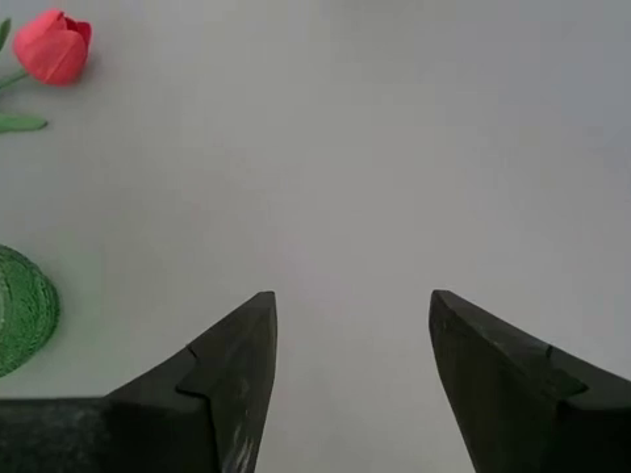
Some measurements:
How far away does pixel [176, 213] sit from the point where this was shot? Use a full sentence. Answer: Along the camera's viewing axis, pixel [176, 213] is 0.264 m out.
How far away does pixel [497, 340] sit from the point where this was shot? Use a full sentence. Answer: Along the camera's viewing axis, pixel [497, 340] is 0.077 m out.
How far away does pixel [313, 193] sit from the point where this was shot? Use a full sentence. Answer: Along the camera's viewing axis, pixel [313, 193] is 0.266 m out.
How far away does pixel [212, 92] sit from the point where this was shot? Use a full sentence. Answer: Along the camera's viewing axis, pixel [212, 92] is 0.279 m out.
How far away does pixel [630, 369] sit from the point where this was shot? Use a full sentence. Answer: Along the camera's viewing axis, pixel [630, 369] is 0.246 m out.
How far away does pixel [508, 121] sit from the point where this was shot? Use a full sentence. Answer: Along the camera's viewing axis, pixel [508, 121] is 0.275 m out.
